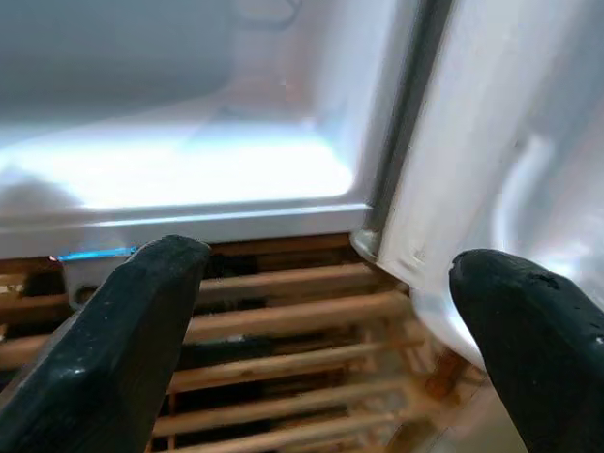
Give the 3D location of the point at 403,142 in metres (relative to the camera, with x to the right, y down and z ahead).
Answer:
(0.064, -0.053, 0.247)

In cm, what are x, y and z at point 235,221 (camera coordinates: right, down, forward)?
(-4.7, -0.4, 27.8)

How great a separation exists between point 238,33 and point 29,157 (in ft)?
0.73

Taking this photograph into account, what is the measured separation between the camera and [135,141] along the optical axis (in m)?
0.32

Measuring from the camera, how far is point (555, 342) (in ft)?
0.22

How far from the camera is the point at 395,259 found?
0.27 m

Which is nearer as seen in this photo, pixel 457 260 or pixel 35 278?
pixel 457 260

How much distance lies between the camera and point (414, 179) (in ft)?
0.76

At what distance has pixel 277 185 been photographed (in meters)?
0.28

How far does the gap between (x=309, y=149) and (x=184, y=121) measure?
121mm

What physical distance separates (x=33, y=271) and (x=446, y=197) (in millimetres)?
270

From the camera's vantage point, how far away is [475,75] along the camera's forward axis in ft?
0.54

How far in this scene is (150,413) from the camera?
0.233ft

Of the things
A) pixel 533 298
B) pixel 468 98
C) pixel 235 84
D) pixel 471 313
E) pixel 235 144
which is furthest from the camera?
pixel 235 84

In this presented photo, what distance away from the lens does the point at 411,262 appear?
244mm

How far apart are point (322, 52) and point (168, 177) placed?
175 mm

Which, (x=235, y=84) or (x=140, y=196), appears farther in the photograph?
(x=235, y=84)

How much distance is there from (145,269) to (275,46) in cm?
37.8

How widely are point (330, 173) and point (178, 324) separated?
226mm

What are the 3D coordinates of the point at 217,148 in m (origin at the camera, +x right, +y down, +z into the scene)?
(-0.071, -0.065, 0.326)

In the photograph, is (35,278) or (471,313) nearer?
(471,313)

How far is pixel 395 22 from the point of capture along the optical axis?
0.730 ft

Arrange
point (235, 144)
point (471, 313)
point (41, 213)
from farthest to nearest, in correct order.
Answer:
point (235, 144) > point (41, 213) > point (471, 313)
